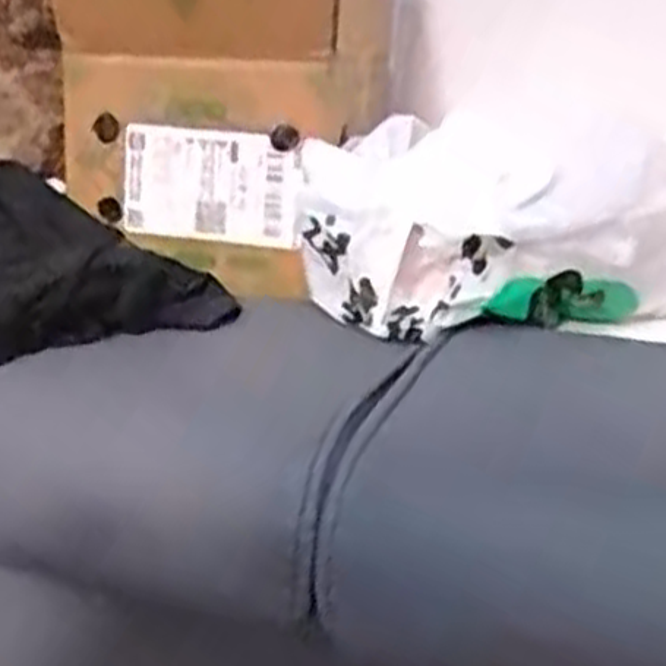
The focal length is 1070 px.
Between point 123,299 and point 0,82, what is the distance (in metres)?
0.225

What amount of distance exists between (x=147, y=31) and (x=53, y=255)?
15.8cm

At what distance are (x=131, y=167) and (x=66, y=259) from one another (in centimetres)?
9.3

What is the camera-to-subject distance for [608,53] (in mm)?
483

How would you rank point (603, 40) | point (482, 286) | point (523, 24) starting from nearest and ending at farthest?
point (603, 40), point (523, 24), point (482, 286)

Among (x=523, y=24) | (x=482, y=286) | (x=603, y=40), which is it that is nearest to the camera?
(x=603, y=40)

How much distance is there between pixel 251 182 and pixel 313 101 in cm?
6.8

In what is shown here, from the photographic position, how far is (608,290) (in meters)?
0.670

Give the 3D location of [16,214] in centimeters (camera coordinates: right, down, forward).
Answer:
(-20.7, -7.7, 69.5)

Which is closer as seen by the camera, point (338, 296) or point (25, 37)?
point (338, 296)

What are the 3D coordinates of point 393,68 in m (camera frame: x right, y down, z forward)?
(0.047, -0.209, 0.840)

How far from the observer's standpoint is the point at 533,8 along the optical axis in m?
0.550

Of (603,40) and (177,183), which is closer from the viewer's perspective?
(603,40)

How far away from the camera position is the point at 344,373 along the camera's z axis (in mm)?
691

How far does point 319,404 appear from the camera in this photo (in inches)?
27.35

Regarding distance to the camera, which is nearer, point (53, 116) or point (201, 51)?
point (201, 51)

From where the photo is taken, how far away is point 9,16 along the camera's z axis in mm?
741

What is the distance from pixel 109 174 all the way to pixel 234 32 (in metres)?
0.133

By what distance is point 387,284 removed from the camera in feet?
2.128

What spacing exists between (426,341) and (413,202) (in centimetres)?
8.9

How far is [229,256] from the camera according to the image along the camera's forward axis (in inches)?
28.43

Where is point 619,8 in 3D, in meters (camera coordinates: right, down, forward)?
(0.115, -0.130, 0.428)

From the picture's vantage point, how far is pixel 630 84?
505 mm
